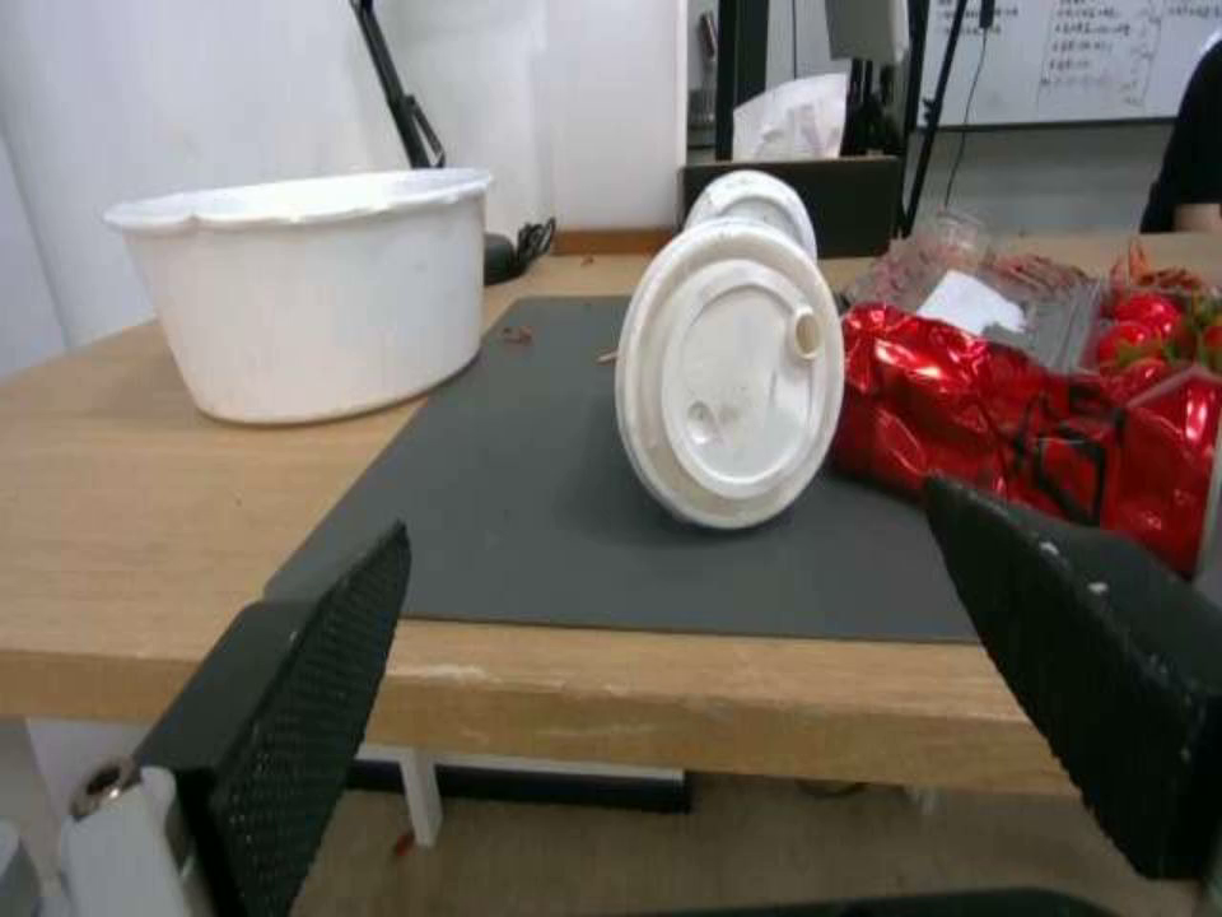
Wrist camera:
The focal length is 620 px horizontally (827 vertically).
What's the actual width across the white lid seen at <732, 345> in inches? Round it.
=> 3
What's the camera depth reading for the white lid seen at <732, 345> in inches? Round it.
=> 9
